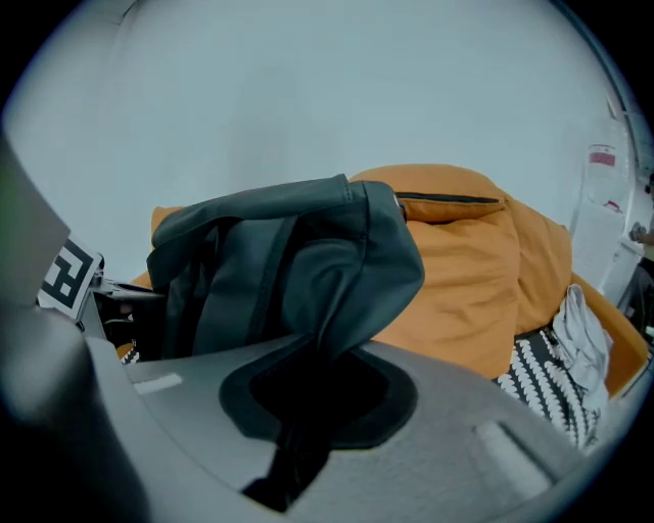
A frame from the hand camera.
What's farther from the viewpoint: the surface at (461, 194) or the surface at (349, 121)? The surface at (349, 121).
Find the distance between the surface at (224, 141) and the camera. 13.5 inches.
What's the camera's distance to the surface at (292, 176)? 15.0 inches.
How much distance separates the camera from the surface at (362, 167)? 13.9 inches.
Any idea how far the surface at (224, 141) is from the surface at (461, 194)? 24.1 inches.
How far do you reckon the surface at (349, 121) is from the surface at (203, 152)? 18.0 inches.
